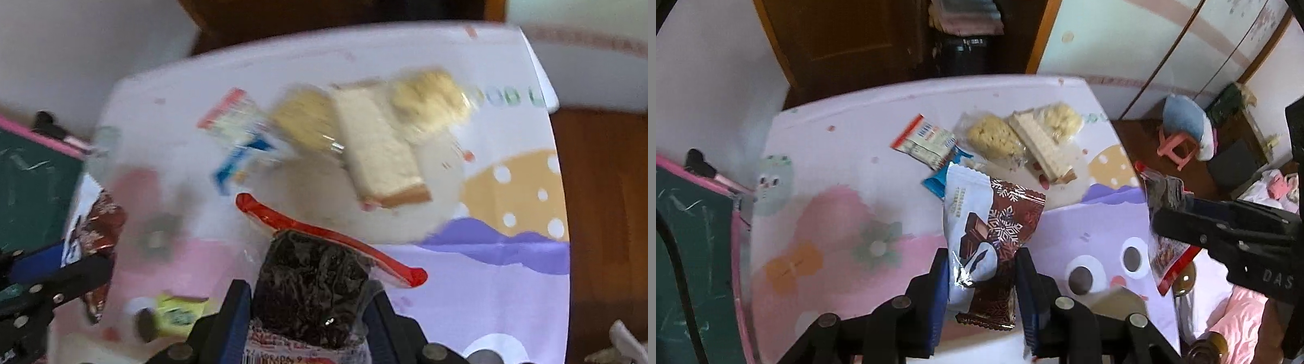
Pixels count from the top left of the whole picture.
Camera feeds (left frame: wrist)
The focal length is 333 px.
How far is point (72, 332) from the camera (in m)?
0.37
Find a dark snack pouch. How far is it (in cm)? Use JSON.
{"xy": [310, 301], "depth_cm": 11.0}
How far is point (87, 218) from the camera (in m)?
0.16
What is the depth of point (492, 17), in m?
0.61
